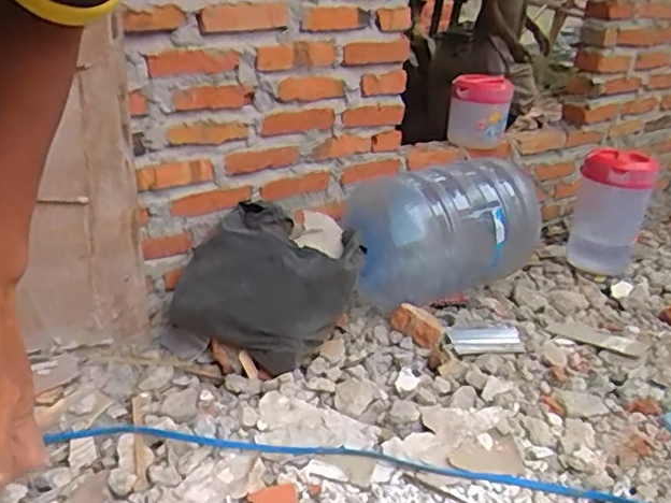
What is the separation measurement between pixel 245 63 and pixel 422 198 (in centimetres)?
40.4

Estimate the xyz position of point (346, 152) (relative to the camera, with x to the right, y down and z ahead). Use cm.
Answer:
(2.4, -21.0, 131.5)

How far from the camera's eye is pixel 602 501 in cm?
79.5

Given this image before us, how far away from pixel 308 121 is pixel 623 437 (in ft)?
2.54

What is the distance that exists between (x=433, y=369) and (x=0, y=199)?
0.84 meters

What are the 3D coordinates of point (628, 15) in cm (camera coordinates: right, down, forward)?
(88.7, -71.5, 187.8)

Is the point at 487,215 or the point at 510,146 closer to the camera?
the point at 487,215

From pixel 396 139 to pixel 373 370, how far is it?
547mm

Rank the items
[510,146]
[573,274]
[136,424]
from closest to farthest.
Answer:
1. [136,424]
2. [573,274]
3. [510,146]

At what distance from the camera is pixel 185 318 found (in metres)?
1.07

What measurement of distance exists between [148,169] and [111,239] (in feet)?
0.44

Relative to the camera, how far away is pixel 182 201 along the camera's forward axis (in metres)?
1.13

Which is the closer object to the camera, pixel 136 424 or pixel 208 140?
pixel 136 424

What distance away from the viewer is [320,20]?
116.9 centimetres

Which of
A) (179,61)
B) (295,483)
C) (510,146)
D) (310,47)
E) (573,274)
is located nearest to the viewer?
(295,483)

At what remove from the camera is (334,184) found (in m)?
1.33

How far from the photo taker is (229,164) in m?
1.16

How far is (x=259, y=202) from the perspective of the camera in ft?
3.97

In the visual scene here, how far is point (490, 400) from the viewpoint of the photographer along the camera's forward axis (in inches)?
38.71

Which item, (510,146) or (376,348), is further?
(510,146)

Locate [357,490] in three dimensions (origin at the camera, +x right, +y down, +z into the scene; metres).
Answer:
(0.029, 0.318, 0.829)

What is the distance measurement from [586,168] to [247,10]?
0.92 metres

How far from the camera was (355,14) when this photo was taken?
1.21 m
